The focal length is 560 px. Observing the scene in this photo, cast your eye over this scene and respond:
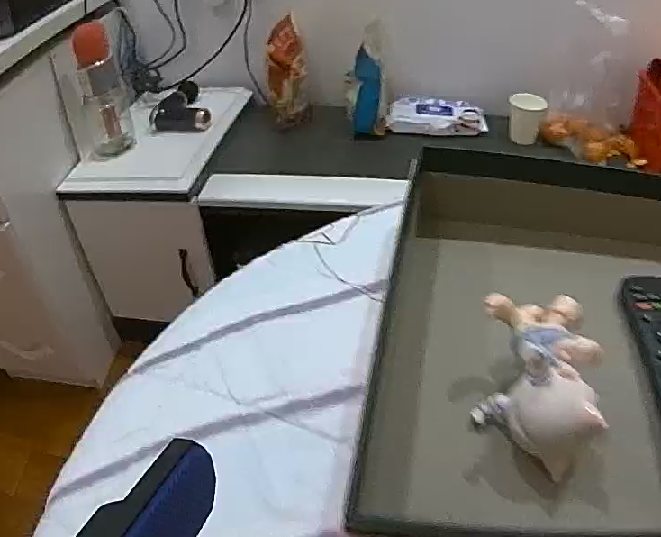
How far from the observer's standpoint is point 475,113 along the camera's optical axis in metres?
1.071

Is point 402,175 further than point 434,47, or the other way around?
point 434,47

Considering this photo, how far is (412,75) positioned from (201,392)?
98.5 centimetres

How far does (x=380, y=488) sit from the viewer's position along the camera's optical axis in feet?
0.748

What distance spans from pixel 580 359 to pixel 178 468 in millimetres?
184

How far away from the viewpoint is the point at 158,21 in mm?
1123

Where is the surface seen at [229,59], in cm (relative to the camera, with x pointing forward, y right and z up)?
(116.2, -23.8, 45.7)

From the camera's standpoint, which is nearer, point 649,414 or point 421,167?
point 649,414

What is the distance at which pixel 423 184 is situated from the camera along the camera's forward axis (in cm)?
33.8

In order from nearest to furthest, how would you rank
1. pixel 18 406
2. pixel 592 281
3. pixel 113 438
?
pixel 113 438 → pixel 592 281 → pixel 18 406

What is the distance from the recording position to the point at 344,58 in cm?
111.4

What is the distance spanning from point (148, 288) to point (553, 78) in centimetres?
95.0

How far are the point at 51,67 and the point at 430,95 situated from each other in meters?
0.783

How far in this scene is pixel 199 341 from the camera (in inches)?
11.93

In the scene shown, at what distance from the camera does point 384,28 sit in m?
1.053

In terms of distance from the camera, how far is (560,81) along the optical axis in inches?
39.43

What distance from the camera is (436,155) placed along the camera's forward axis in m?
0.328

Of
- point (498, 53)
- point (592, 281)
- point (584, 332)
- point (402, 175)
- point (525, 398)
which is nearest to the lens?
point (525, 398)

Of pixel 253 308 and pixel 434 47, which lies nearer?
pixel 253 308

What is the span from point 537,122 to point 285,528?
980 millimetres

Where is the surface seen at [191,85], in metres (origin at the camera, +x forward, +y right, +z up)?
(1.148, -0.316, 0.396)

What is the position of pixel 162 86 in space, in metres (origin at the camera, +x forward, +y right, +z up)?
(1.214, -0.406, 0.420)

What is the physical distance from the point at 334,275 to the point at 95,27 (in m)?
0.809
